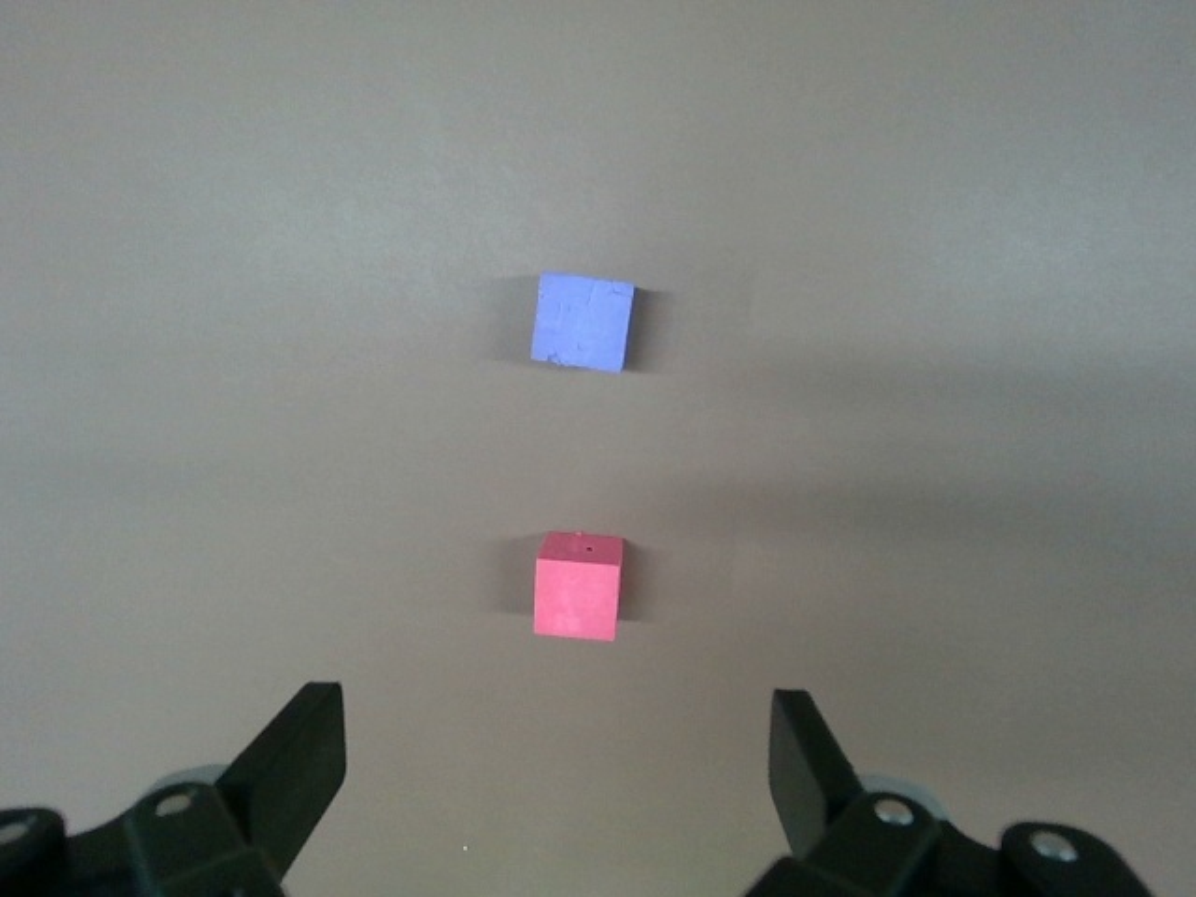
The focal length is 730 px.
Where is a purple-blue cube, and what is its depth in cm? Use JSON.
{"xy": [582, 324], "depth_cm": 47.8}
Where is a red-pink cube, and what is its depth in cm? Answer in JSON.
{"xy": [578, 589], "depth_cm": 51.9}
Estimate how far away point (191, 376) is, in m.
0.56
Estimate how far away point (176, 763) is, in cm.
64.1
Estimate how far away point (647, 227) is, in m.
0.52
